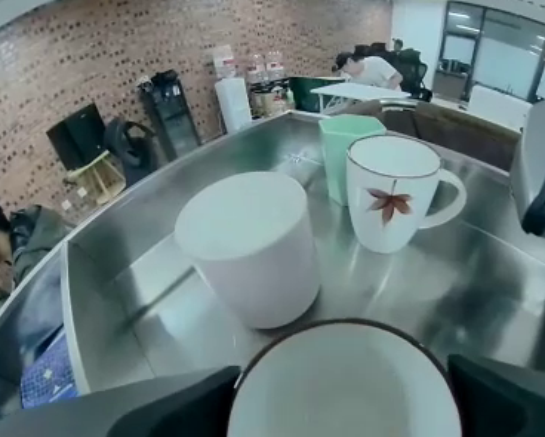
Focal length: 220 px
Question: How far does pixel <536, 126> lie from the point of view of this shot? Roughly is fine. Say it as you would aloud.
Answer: Seven centimetres

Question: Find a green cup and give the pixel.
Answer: <339, 147>

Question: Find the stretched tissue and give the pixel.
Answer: Not in this picture

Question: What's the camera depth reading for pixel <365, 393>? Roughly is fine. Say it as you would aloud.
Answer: Seven centimetres

